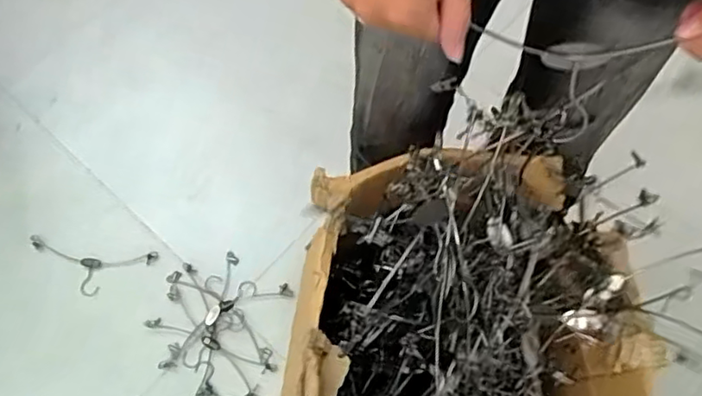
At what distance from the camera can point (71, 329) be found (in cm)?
116.8

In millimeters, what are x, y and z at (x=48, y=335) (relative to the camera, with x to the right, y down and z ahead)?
(-611, 275, 1162)

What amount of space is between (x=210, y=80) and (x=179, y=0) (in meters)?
0.251

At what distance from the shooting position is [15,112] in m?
1.334

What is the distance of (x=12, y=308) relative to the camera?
1.163 metres

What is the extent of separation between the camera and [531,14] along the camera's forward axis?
765mm

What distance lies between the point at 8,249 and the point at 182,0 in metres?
0.749

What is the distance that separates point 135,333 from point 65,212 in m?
0.315

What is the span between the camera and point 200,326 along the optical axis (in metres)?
1.169

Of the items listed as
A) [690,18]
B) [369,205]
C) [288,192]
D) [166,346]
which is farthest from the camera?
[288,192]

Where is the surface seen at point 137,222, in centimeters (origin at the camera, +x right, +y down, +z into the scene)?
(-46.1, 5.3, 126.5)

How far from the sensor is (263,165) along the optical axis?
1.348m

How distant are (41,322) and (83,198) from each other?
27.9 centimetres

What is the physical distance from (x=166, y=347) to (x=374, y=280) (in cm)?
60.3

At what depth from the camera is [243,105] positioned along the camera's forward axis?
142.3cm

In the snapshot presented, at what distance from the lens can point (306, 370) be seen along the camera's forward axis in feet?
2.125

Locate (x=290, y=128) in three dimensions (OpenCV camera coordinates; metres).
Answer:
(-0.145, -0.158, 1.396)

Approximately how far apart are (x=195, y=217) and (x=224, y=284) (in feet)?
0.542

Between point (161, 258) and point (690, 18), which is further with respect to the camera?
point (161, 258)

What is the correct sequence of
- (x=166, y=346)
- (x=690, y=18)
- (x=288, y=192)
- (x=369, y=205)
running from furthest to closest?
1. (x=288, y=192)
2. (x=166, y=346)
3. (x=369, y=205)
4. (x=690, y=18)

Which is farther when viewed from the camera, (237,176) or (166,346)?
(237,176)

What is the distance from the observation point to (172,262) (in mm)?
1226
